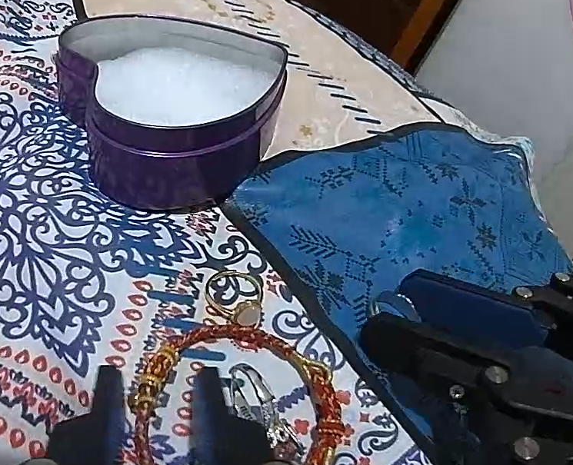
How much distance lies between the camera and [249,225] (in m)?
0.179

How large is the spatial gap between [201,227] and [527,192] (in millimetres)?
195

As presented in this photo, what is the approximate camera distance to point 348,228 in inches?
7.51

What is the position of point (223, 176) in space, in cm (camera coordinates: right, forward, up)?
(-2.3, 17.1, 2.0)

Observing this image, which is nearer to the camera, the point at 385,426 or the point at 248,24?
the point at 385,426

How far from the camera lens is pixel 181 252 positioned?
0.156m

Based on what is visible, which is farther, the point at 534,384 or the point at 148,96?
the point at 148,96

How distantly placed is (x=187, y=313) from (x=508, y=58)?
1.178 m

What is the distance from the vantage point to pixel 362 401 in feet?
0.459

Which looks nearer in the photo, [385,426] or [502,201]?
[385,426]

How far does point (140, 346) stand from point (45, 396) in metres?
0.035

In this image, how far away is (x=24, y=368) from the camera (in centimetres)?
9.9

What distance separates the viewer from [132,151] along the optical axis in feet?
0.480

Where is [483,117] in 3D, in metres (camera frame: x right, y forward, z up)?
(0.532, 1.150, 0.298)

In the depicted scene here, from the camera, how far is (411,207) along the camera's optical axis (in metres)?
0.205

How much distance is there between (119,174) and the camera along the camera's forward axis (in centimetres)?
15.3

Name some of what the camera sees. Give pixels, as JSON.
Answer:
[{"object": "red braided bracelet", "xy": [159, 445]}]

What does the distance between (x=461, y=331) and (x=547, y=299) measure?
1.43 inches
